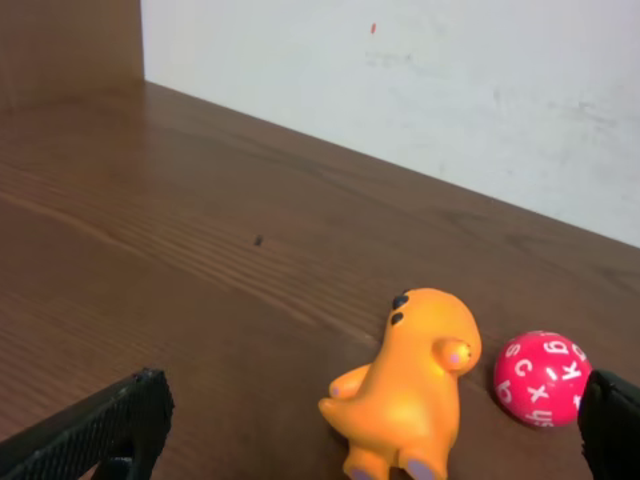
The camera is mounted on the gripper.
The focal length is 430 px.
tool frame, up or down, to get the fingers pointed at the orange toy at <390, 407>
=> Down.
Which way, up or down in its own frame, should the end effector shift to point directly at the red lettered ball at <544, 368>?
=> Down.
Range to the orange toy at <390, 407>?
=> Approximately 22.1cm.
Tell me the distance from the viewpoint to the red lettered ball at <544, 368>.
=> Approximately 28.2cm.
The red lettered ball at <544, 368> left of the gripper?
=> Nope.
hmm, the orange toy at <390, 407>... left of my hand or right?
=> Right.
